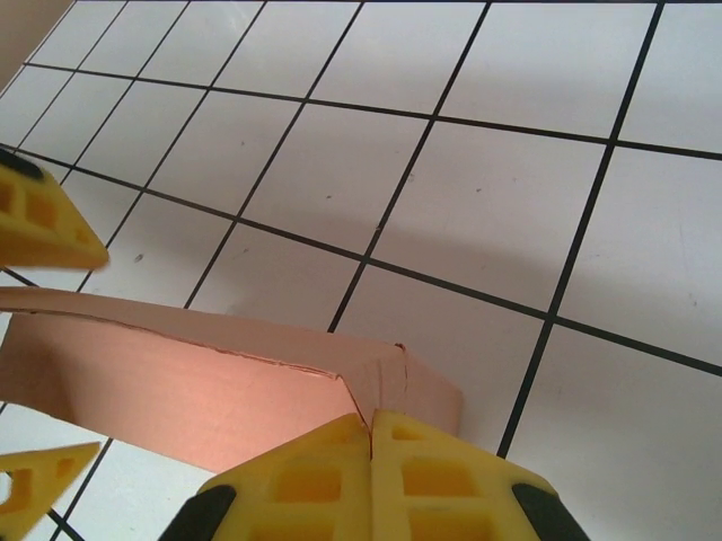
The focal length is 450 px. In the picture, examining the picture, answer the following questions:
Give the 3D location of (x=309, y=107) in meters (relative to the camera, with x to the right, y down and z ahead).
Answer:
(-0.036, -0.118, 0.314)

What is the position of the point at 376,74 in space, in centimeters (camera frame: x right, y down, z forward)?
(1.1, -13.7, 30.4)

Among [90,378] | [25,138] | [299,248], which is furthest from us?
[25,138]

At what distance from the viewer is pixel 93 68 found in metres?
0.44

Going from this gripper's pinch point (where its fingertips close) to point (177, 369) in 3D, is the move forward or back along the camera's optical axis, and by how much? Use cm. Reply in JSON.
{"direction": "forward", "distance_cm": 3.2}

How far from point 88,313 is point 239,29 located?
335 mm

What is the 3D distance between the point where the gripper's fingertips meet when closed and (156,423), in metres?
0.07

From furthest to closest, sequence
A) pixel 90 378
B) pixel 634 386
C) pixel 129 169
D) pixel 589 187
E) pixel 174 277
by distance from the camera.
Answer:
pixel 129 169
pixel 174 277
pixel 589 187
pixel 634 386
pixel 90 378

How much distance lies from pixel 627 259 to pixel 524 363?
6.7 centimetres

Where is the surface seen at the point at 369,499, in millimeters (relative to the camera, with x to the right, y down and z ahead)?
(1, 31, 60)

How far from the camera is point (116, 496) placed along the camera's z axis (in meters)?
0.24

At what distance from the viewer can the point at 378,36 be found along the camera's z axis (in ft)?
1.05

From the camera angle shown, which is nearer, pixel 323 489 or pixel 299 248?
pixel 323 489

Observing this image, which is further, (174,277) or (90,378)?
(174,277)

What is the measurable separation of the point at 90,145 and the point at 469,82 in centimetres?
32.6

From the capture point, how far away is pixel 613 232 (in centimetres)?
20.9

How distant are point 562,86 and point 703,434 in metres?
0.19

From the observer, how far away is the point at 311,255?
0.26m

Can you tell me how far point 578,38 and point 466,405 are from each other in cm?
22.2

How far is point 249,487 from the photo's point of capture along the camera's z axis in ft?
0.21

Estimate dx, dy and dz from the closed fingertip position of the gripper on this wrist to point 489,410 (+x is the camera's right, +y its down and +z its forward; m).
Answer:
(0.055, 0.026, 0.103)

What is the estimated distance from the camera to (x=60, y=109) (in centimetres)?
43.3

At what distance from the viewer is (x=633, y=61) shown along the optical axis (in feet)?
0.79

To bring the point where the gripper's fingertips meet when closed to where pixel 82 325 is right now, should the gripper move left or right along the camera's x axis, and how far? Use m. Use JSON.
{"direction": "left", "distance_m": 0.091}

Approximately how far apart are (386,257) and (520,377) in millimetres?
92

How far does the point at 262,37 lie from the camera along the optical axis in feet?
1.20

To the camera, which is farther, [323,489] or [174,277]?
[174,277]
